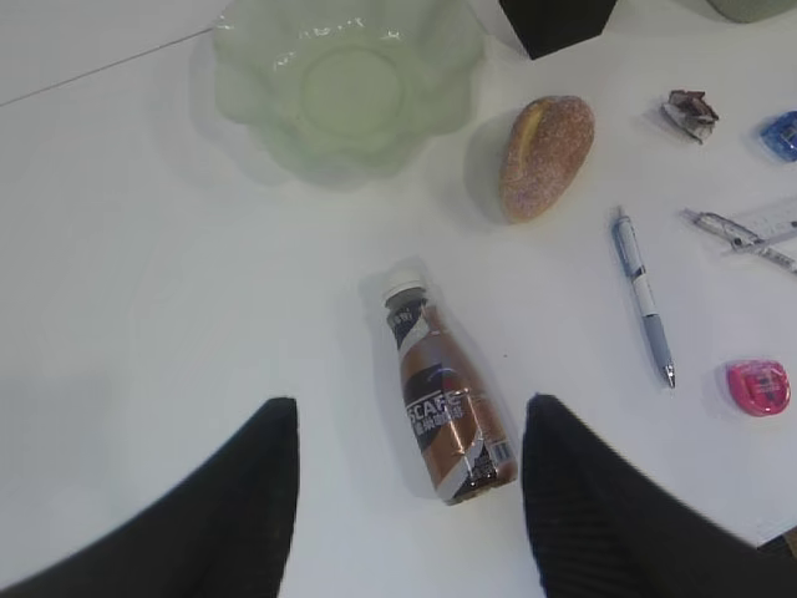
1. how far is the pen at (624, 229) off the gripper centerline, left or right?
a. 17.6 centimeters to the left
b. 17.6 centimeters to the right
b
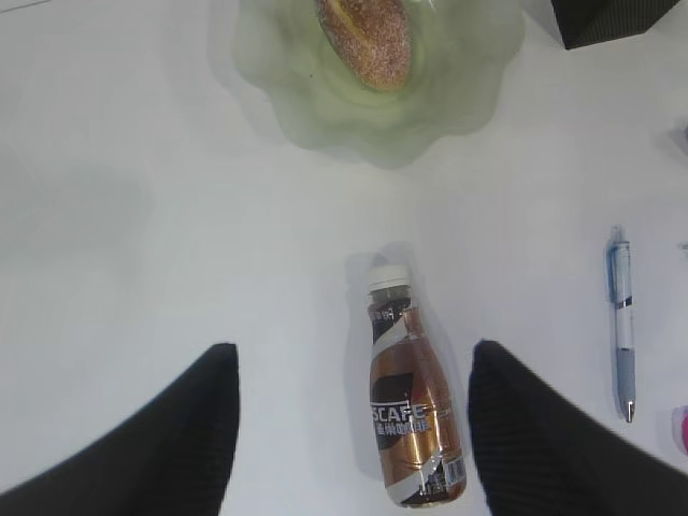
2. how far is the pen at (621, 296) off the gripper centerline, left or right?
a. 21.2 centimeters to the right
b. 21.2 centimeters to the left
a
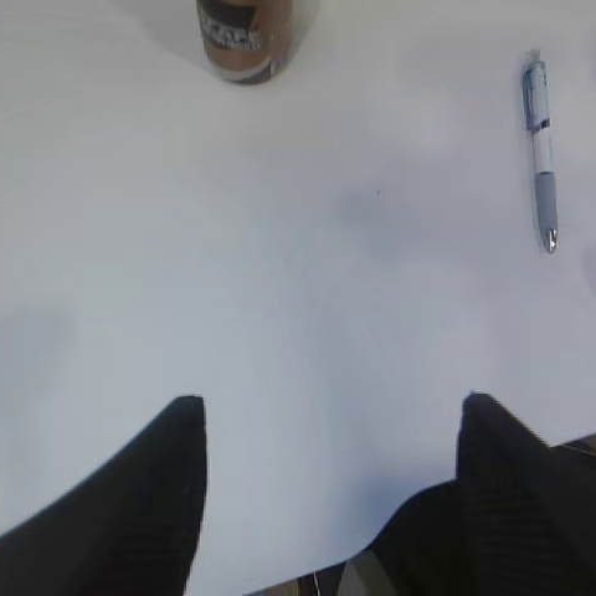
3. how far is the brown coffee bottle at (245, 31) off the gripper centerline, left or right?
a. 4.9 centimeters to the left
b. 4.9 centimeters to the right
a
